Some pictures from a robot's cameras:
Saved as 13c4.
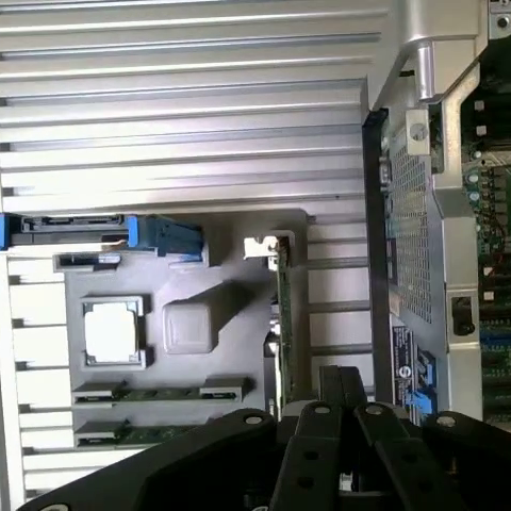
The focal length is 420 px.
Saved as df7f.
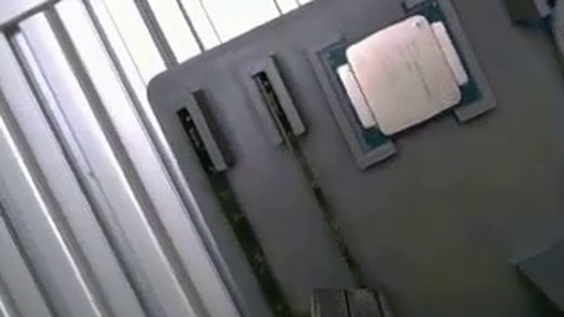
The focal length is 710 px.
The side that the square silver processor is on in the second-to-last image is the left.
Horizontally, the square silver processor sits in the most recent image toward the right.
